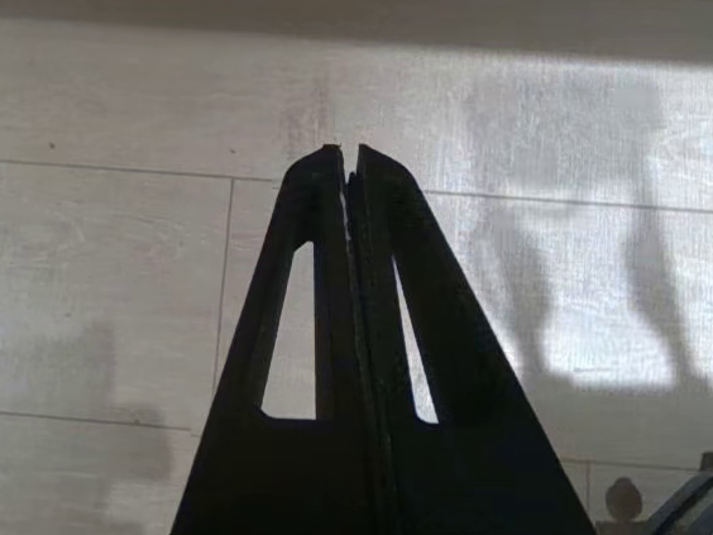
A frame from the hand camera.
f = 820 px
**Question:** I want to know how far the spot at (x=683, y=128) is from the camera.
(a) 40.5cm (b) 67.6cm
**Answer:** (b)

**Question:** what depth is the spot at (x=666, y=468) at
(a) 45.1cm (b) 64.2cm
**Answer:** (b)

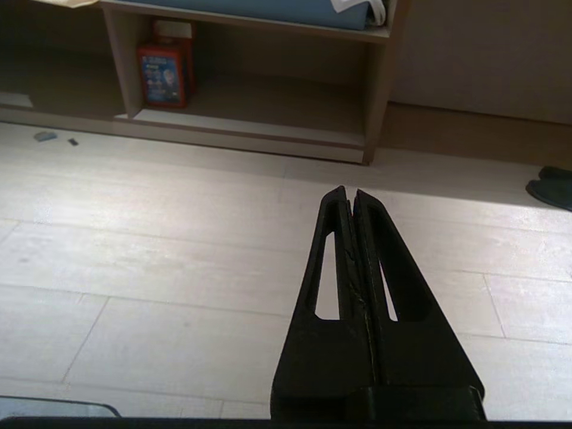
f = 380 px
**Question:** I want to know how far the spot at (x=14, y=153) is from the camera.
(a) 255.3cm (b) 179.1cm (c) 363.9cm (d) 125.6cm
**Answer:** (d)

**Question:** what depth is the spot at (x=227, y=70) at
(a) 272.2cm (b) 98.7cm (c) 163.9cm (d) 59.5cm
**Answer:** (c)

